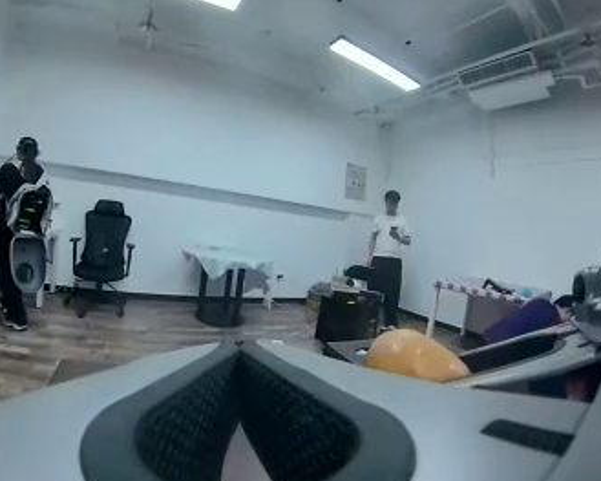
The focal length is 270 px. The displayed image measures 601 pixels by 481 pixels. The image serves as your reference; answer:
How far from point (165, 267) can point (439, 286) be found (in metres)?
3.25

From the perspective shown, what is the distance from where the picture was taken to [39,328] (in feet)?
5.48

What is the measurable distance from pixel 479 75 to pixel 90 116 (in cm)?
466.4

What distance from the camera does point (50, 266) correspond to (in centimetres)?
239.0

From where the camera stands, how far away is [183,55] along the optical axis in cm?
288.9

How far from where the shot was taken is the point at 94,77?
234.1 centimetres

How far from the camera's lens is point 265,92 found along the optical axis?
141.20 inches

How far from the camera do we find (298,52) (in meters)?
3.27

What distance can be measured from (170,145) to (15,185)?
1.90m

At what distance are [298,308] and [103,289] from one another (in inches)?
104.53

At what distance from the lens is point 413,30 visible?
275.6 centimetres

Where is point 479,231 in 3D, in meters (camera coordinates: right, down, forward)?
(2.546, -0.074, 3.789)

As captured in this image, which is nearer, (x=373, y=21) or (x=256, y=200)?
(x=373, y=21)

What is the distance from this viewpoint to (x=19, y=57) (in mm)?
1752

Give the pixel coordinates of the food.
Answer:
[415,353]

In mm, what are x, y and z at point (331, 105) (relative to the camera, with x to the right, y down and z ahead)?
(569, -2161, 4224)

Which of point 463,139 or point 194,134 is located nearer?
point 194,134
